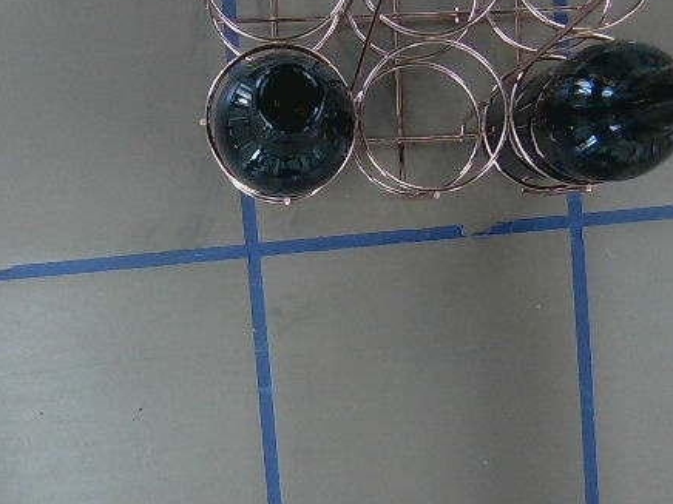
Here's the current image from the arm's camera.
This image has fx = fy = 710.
In camera coordinates, the spot at 337,322 has a depth of 20.7 in.
Looking at the spot at 483,248 and the spot at 221,147, the one further back is the spot at 483,248.
From where the picture was taken, the spot at 672,13 is about 21.1 in away.
The spot at 483,248 and the spot at 337,322 sit about 4.8 in from each other.
Of the two, the spot at 280,182 and the spot at 516,359, the farther is the spot at 516,359.
From the viewpoint of this photo, the spot at 331,441 is 20.8 in away.
